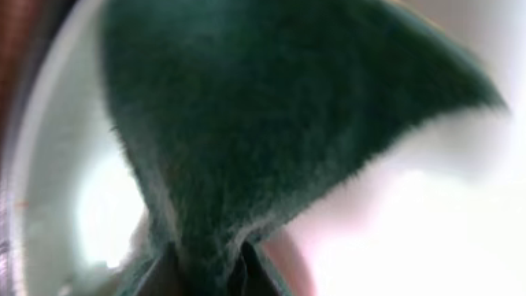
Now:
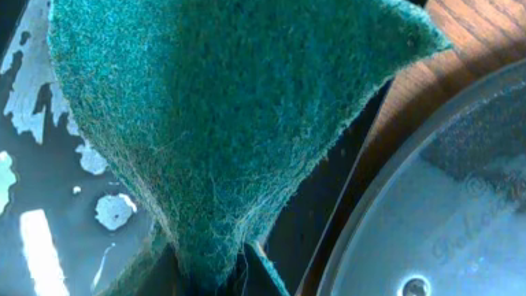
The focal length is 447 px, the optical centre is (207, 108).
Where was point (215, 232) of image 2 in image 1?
moved
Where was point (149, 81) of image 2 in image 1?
moved
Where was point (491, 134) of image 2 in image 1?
out of view
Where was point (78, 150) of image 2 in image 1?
out of view
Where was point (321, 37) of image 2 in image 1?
moved
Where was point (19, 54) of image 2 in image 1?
out of view
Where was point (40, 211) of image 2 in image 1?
out of view
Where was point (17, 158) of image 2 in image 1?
out of view
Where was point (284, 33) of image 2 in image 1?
moved
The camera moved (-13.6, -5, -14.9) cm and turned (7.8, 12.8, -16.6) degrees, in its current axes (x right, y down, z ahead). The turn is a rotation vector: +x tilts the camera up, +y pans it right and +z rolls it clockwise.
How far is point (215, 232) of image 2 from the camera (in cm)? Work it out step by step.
Same point in image 1: it moved, so can't triangulate
Estimated depth ≈ 7.6 cm
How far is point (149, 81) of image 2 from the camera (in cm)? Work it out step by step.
Same point in image 1: it moved, so can't triangulate
Estimated depth ≈ 7.6 cm
